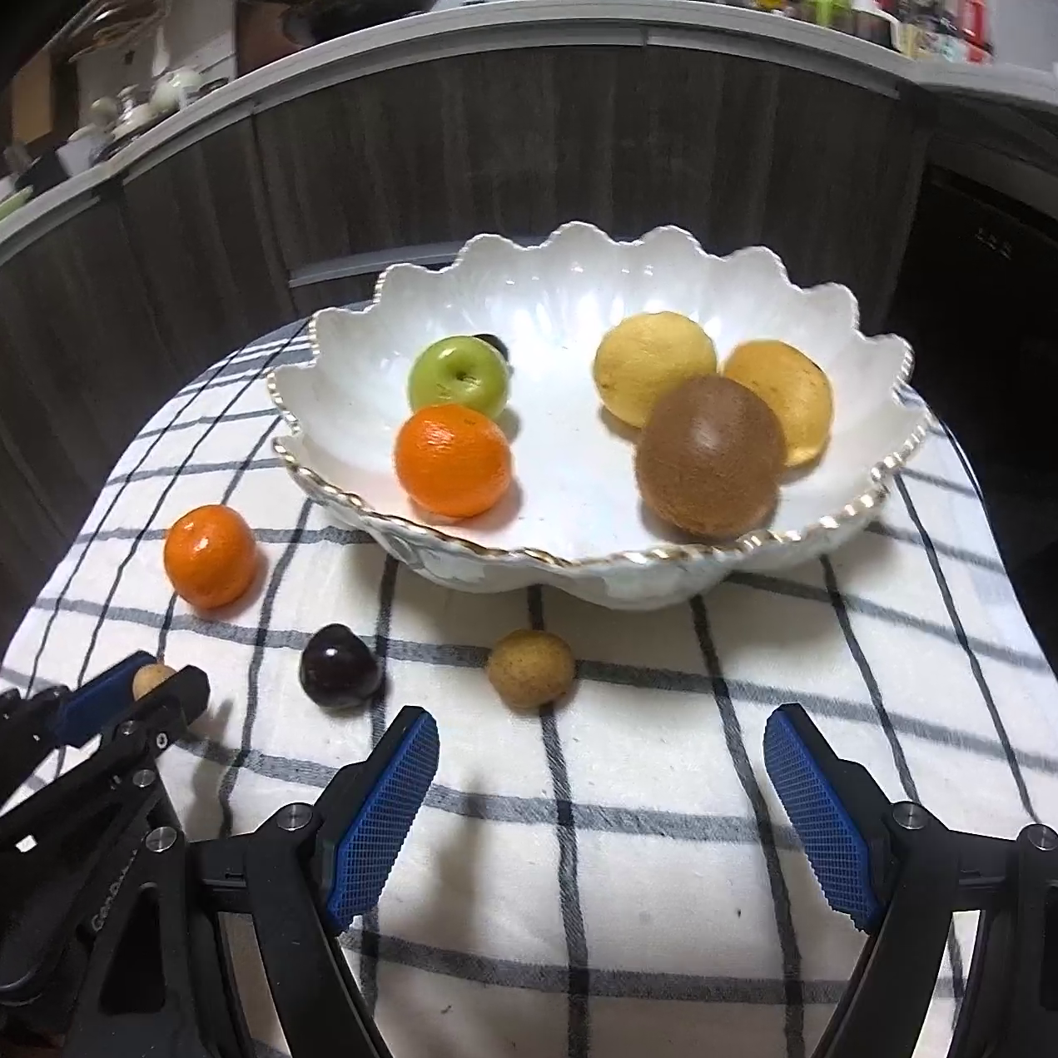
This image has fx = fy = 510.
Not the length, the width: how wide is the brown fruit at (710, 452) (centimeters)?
My estimate is 5.4 centimeters.
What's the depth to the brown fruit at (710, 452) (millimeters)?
Depth: 169 millimeters.
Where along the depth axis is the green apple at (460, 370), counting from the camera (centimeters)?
The green apple at (460, 370) sits about 20.7 centimeters away.
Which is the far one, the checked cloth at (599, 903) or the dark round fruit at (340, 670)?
That's the dark round fruit.
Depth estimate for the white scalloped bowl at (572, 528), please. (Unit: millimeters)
It's about 205 millimeters away.
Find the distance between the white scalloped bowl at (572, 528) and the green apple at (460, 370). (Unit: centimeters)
My estimate is 8.7 centimeters.
